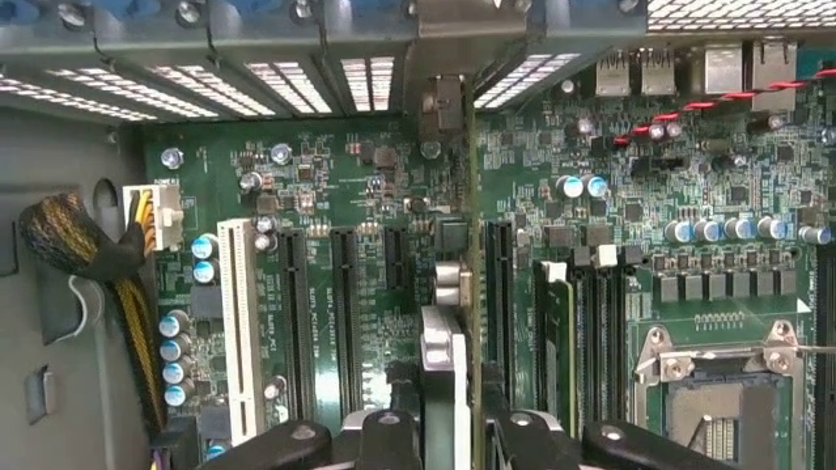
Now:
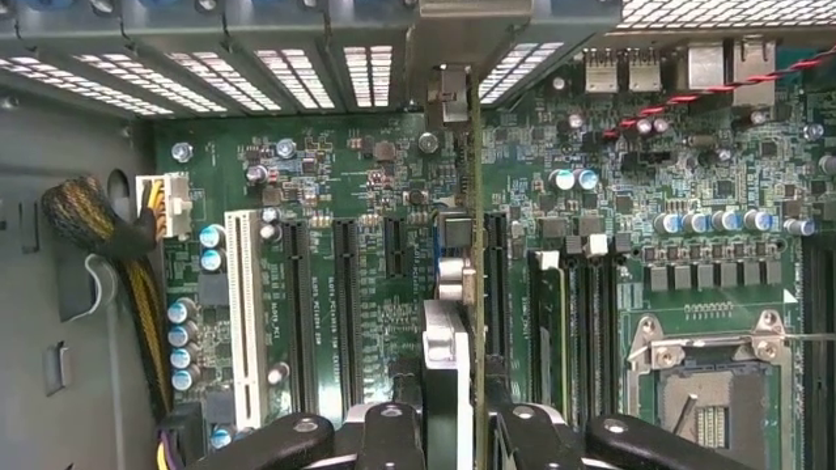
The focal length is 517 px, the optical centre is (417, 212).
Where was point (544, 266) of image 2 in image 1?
[551, 278]
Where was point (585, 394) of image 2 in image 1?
[591, 407]
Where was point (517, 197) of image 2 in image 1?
[523, 204]
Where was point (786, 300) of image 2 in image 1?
[800, 310]
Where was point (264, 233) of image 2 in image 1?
[259, 244]
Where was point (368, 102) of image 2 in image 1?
[367, 107]
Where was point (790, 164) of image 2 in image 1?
[807, 169]
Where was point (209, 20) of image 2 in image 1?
[193, 34]
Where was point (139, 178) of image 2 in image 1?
[126, 189]
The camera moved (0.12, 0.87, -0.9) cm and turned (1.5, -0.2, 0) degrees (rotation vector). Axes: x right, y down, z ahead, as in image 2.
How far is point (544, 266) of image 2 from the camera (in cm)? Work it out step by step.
In image 1: (551, 278)
Lens distortion: small
Corrected for the turn = (551, 278) rotated by (-1.5, 0.2, 0) degrees = (553, 292)
Parallax in y = 292 - 266 = 26 px
Pixels from centre = 292 - 212 = 80 px
Depth = (focal length · move down - pixels from centre · move ahead) / parallax = (517 · 0.87 - 80 · (-0.9)) / 26 = (449.79 - (-72)) / 26 = 521.79 / 26 = 20.1 cm
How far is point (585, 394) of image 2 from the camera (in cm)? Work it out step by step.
In image 1: (591, 407)
Lens distortion: small
Corrected for the turn = (591, 407) rotated by (-1.5, 0.2, 0) degrees = (595, 423)
Parallax in y = 423 - 394 = 29 px
Pixels from centre = 423 - 212 = 211 px
Depth = (focal length · move down - pixels from centre · move ahead) / parallax = (517 · 0.87 - 211 · (-0.9)) / 29 = (449.79 - (-189.9)) / 29 = 639.69 / 29 = 22.1 cm
